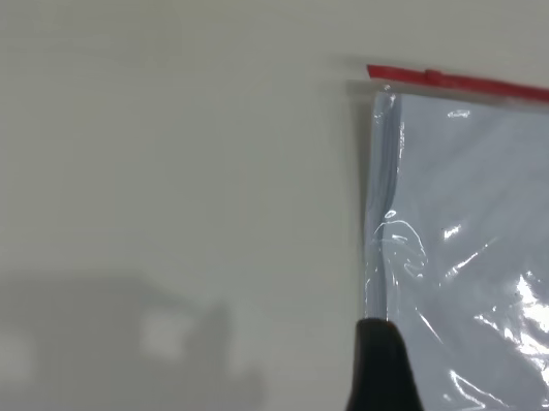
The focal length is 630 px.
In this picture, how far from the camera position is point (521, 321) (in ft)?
1.45

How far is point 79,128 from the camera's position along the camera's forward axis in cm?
39.6

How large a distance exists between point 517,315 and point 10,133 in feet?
1.16

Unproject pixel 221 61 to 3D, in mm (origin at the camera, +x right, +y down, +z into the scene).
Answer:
(-35, -97, 430)

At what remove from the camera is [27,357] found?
1.170ft

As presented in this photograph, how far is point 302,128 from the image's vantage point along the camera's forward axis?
43.4 centimetres

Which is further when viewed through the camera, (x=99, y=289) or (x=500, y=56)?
(x=500, y=56)

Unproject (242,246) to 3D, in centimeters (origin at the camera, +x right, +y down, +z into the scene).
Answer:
(-2.1, 2.6, 40.5)

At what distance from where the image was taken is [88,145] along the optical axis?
1.296ft

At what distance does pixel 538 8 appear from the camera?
50.4 cm

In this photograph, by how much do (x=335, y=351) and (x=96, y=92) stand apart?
0.22 meters

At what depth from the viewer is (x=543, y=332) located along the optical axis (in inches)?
17.52

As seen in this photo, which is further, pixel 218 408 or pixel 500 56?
pixel 500 56

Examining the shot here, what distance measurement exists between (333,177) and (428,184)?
0.07m

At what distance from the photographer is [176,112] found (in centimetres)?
41.4

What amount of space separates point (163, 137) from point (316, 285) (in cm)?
13.8

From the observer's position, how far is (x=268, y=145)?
0.42m

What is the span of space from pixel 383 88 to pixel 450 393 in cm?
21.6

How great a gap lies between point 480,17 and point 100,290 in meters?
0.34

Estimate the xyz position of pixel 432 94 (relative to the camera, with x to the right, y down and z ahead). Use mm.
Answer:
(114, -80, 457)
